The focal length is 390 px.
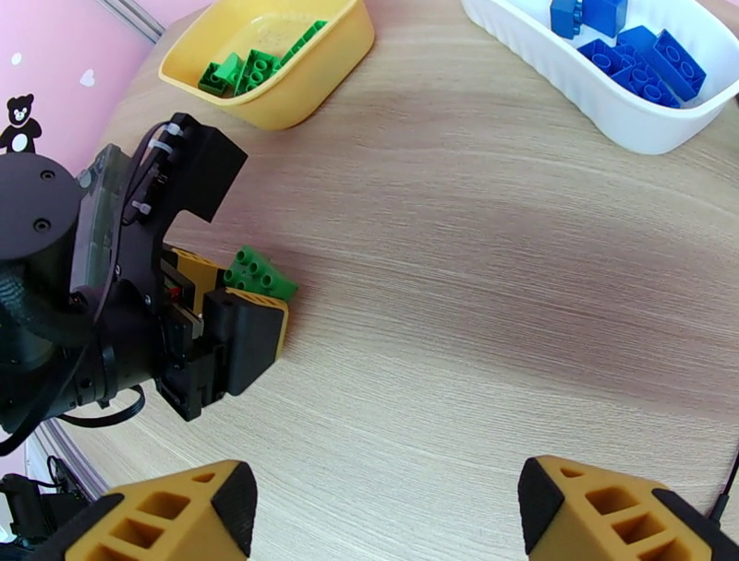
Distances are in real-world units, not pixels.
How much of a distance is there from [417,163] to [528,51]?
0.119 metres

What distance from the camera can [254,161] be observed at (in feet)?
1.012

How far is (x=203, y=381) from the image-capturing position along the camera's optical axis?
0.180m

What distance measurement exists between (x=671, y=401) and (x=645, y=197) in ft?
0.410

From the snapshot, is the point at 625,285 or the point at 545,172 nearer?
the point at 625,285

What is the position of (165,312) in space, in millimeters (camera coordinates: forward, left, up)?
(172, 107, -10)

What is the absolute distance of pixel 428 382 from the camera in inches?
8.64

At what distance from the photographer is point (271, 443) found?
24.5cm

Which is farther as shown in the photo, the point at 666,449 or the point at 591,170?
the point at 591,170

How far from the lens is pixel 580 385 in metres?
0.189

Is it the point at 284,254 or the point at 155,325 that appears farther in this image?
the point at 284,254

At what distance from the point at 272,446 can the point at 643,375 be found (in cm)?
23.9

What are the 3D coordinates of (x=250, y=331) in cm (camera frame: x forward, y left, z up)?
(20.1, 7.0, -2.2)

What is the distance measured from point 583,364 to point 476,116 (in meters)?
0.178

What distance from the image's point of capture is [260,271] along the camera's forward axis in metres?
0.253

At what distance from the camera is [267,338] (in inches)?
8.63

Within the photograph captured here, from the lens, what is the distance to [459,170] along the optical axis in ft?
0.793
